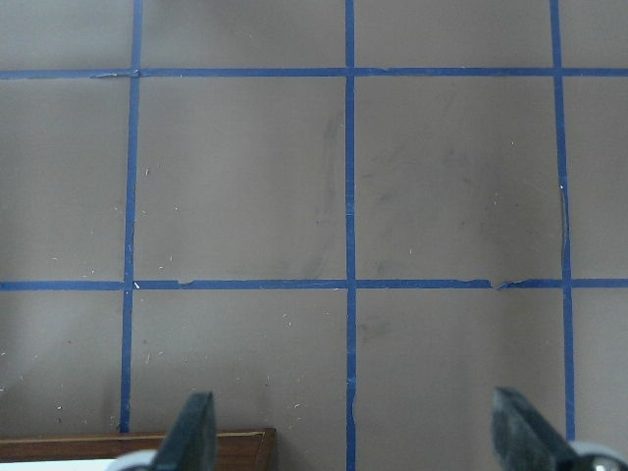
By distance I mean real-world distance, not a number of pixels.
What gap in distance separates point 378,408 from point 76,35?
53.3cm

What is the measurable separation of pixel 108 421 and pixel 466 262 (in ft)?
1.39

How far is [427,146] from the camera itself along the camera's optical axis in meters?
0.51

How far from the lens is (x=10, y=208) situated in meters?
0.50

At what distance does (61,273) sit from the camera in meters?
0.50

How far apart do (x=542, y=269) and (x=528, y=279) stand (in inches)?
0.74

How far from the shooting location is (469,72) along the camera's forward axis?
1.682 ft

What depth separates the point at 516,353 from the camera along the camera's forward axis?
1.623 feet

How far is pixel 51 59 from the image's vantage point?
0.51 metres

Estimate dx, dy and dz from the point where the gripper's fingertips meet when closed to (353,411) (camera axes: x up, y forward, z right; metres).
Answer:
(-0.130, 0.330, 0.029)

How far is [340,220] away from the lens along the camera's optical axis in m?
0.50

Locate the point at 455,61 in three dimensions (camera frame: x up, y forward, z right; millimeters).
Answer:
(198, 513, 158)

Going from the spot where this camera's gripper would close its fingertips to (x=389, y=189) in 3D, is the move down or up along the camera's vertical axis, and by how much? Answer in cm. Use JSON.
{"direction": "up", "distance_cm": 11.0}

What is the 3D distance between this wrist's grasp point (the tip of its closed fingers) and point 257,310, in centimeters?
34.5

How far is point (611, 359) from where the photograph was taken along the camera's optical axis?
1.624 ft

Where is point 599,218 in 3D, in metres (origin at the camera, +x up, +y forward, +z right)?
(0.021, 0.504, 0.315)

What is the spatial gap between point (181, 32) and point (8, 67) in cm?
19.8

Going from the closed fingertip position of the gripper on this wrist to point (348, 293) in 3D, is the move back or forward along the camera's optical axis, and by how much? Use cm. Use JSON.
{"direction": "forward", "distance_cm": 33.7}

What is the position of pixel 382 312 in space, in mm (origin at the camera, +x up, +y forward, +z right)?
(-82, 497, 73)

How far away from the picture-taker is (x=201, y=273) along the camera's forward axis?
498 mm

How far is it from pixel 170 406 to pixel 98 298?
0.14m

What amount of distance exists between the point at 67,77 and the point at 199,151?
6.78 inches
